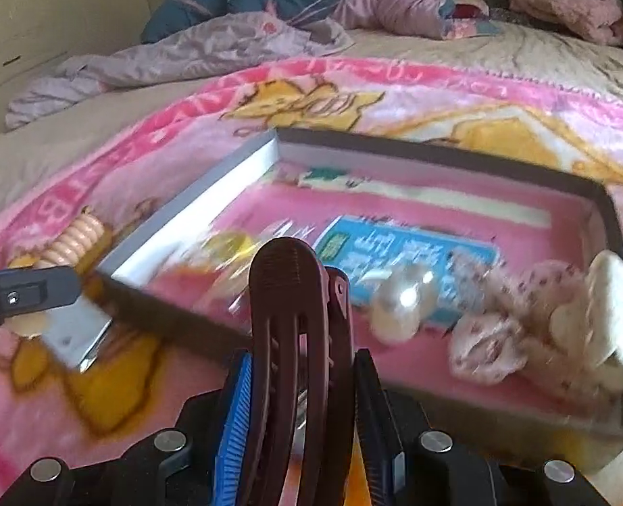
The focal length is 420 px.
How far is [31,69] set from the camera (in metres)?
1.752

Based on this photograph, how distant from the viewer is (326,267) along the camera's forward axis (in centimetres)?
12.7

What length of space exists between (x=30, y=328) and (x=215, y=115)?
450 mm

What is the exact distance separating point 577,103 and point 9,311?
2.372 ft

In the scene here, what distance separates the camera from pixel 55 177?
0.449m

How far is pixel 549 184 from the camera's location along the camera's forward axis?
11.53 inches

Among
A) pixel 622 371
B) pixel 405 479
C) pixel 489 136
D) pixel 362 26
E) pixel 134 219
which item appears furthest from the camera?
pixel 362 26

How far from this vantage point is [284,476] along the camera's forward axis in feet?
0.318

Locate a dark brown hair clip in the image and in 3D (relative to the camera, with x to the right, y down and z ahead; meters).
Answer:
[296,357], at (-0.004, 0.028, 0.110)

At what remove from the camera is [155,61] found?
91.2 centimetres

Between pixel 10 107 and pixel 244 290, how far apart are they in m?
0.999

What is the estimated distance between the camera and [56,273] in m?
0.160

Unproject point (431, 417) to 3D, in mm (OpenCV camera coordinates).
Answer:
(52, 70, 163)

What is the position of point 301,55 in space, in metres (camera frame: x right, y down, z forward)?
(-0.022, -0.451, 0.871)

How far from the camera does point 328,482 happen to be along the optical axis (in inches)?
3.70

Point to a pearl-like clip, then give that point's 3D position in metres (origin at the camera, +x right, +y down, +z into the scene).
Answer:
(404, 303), at (0.045, 0.025, 0.198)

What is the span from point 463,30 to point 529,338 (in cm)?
118.1

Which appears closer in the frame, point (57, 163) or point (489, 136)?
point (489, 136)

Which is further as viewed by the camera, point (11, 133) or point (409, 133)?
point (11, 133)

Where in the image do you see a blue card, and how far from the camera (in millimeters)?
(407, 249), 275 millimeters
